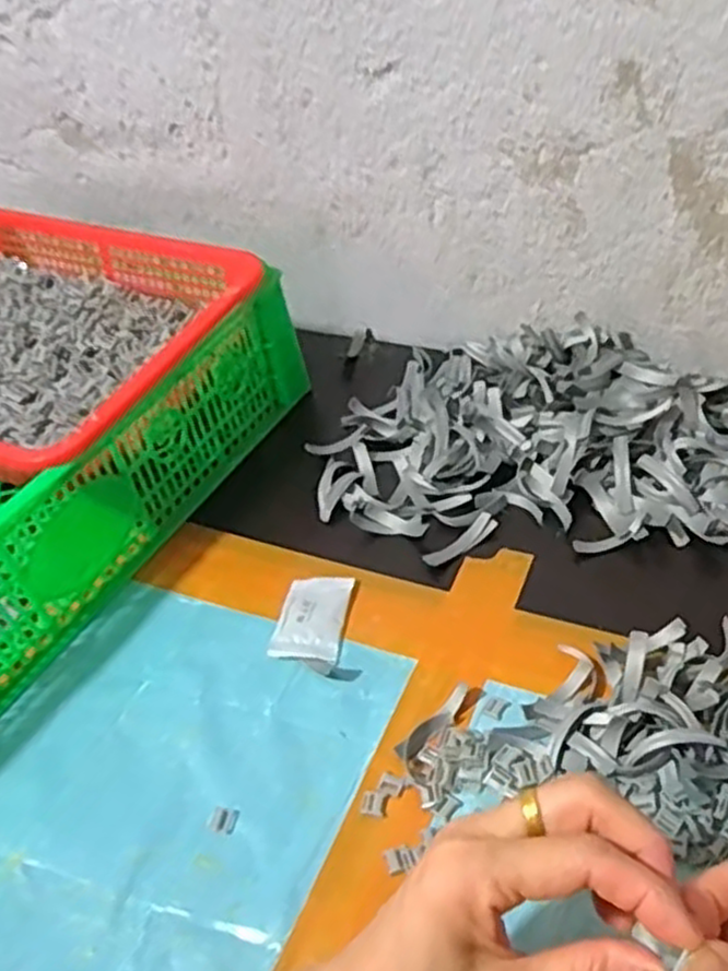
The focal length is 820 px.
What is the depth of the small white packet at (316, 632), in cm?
49.1
